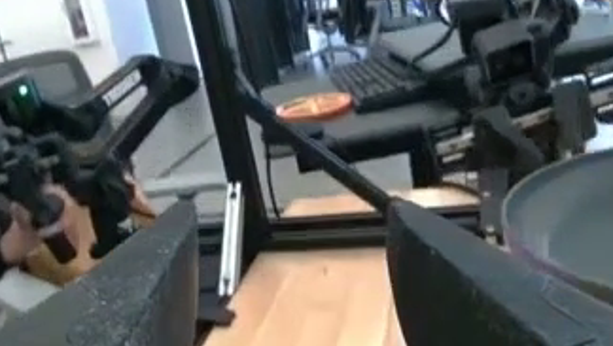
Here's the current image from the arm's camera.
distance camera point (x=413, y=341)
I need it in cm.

10.0cm.

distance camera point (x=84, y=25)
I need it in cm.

492.2cm.

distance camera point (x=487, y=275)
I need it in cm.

8.0cm.

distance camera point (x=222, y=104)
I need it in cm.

80.8cm.

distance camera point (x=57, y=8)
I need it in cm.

484.5cm.

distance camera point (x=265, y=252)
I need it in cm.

87.8cm.

